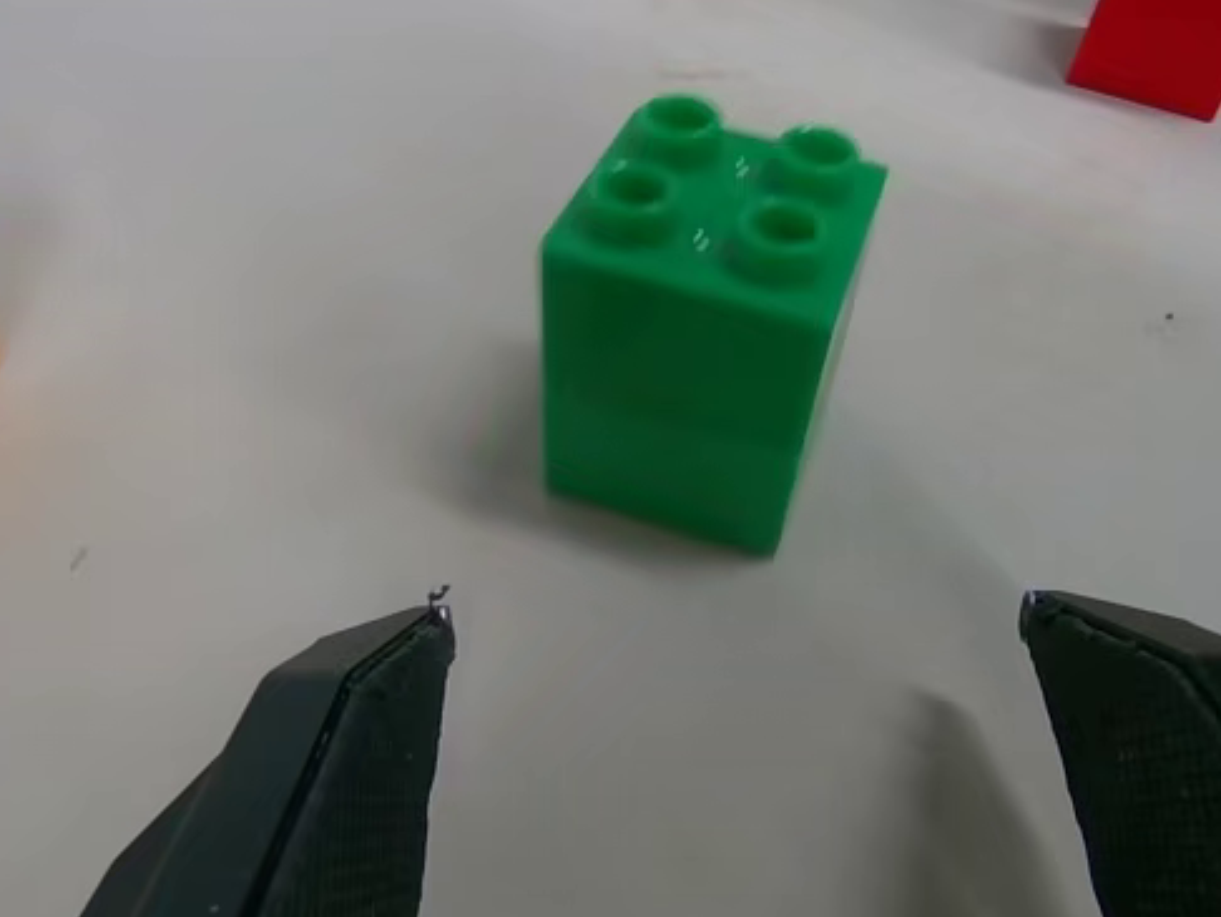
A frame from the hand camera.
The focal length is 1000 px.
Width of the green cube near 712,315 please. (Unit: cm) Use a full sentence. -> A gripper closing on the green cube near 712,315 needs an opening of about 3.1 centimetres.
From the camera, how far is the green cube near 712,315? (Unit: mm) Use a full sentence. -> From where the picture was taken, the green cube near 712,315 is about 99 millimetres away.
